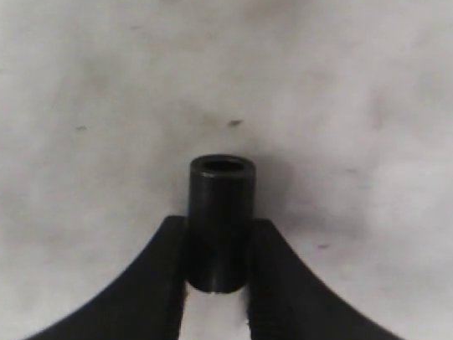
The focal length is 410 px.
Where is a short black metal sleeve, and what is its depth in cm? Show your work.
Position in the image: (223, 193)
Edge pixels: (215, 293), (224, 155)
Size in pixels = √((224 − 215)² + (293 − 155)²) = 138 px
Real size ≈ 3.6 cm
Distance from the camera = focal length × real size / size in pixels = 410 × 3.6 / 138 = 10.7 cm
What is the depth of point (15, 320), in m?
0.130
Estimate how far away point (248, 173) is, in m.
0.104
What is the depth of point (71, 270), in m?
0.129
